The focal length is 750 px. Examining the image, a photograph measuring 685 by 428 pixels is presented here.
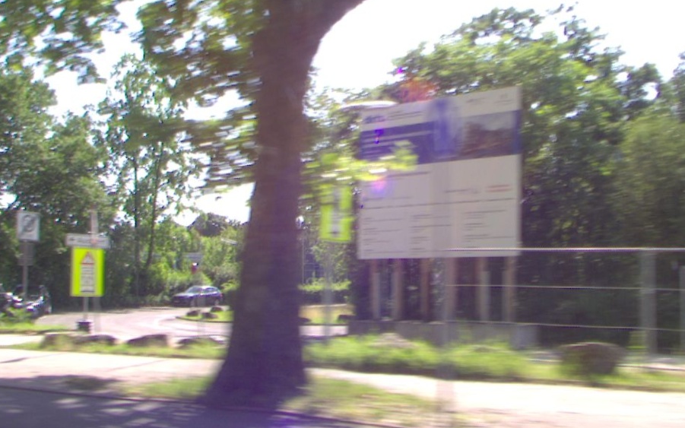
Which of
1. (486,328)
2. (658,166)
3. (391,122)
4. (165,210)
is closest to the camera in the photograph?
(486,328)

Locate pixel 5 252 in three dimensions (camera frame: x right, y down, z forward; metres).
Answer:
(-15.92, 1.76, 35.16)

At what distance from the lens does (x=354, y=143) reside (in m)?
23.8

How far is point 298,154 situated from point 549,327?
13.1 metres

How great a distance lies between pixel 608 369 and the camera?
1032 centimetres

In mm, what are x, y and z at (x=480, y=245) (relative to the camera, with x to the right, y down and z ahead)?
(3688, 830, 19928)

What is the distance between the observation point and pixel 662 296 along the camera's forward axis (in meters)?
18.7

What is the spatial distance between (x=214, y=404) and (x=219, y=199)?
150 inches

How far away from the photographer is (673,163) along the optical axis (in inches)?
837

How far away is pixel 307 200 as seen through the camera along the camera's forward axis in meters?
9.98

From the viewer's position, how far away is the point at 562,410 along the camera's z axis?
8123 millimetres

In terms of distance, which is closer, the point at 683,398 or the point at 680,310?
the point at 683,398

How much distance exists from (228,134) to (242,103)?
2.33 ft

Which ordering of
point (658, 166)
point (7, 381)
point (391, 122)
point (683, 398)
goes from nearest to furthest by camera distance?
point (683, 398) < point (7, 381) < point (658, 166) < point (391, 122)

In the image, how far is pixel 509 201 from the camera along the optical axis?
19.6m

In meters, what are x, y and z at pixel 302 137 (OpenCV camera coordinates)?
(-0.48, -0.87, 8.94)

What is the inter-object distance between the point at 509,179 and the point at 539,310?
3.79 meters

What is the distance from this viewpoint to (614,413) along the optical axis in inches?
315

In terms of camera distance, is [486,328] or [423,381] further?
[486,328]

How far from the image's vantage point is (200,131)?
34.3 ft

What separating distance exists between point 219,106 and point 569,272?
17705 millimetres

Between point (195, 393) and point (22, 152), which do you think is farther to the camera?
point (22, 152)

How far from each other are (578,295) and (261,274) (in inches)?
509
